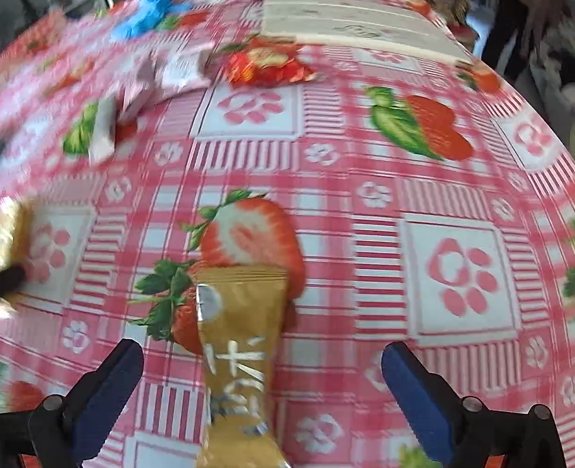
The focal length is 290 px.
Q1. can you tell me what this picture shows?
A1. a gripper's two dark fingertips are near a gold wrapped item on a red and white strawberry-print cloth, with more small colorful packets further back.

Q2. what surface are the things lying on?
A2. a table with a patterned cloth

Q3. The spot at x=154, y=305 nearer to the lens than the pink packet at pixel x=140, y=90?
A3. yes

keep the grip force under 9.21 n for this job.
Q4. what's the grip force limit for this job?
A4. the grip force should stay under 9.21 n.

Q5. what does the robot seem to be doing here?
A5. reaching to pick up a wrapped item

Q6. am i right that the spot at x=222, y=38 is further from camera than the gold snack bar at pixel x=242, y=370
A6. yes

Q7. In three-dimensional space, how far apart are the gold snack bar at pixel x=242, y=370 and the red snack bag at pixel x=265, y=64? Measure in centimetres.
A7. The distance from the gold snack bar at pixel x=242, y=370 to the red snack bag at pixel x=265, y=64 is 18.4 cm.

